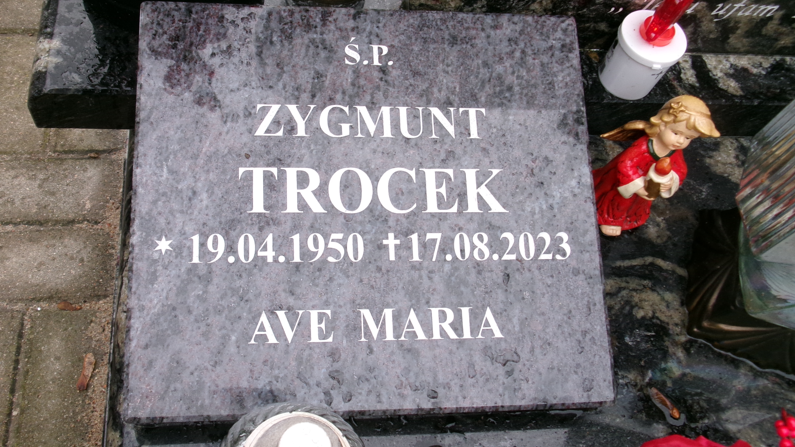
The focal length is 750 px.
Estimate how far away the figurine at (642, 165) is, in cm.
71.5
